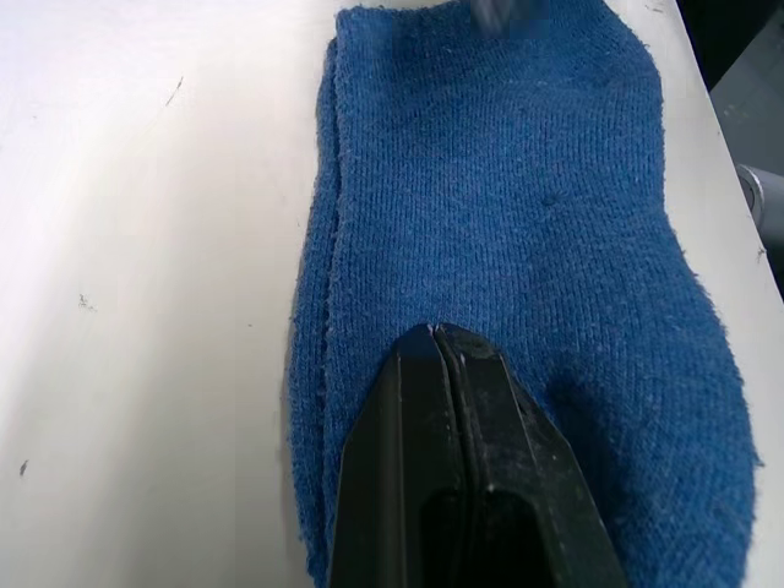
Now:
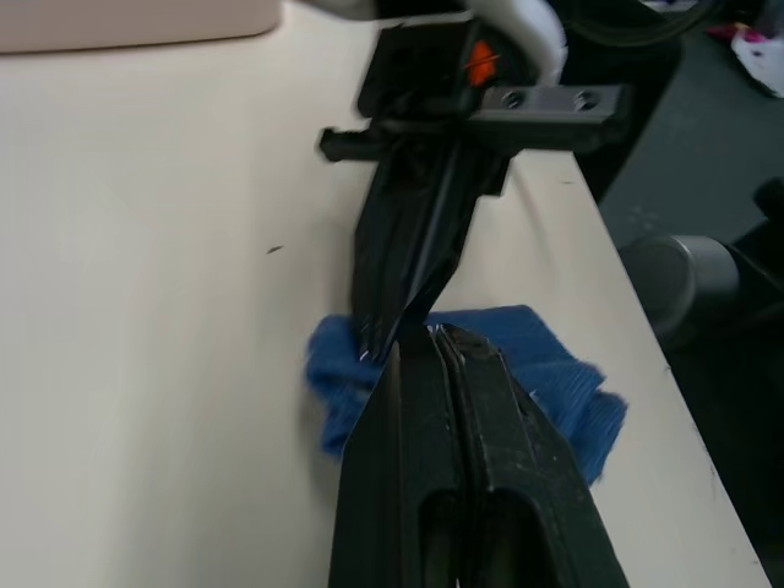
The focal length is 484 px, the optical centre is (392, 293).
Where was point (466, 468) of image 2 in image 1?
on the gripper
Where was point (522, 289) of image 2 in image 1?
hidden
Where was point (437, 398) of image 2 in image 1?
on the gripper
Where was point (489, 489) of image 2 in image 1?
on the gripper
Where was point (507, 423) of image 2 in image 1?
on the gripper
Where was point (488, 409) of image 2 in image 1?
on the gripper
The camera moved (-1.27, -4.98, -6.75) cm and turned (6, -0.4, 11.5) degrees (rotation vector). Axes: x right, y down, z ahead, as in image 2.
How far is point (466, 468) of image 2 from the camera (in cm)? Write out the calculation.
Match in image 1: it moves with the camera, so can't triangulate
Depth ≈ 6.0 cm
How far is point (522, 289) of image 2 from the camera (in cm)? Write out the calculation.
Match in image 1: hidden, so can't triangulate
Depth ≈ 22.2 cm
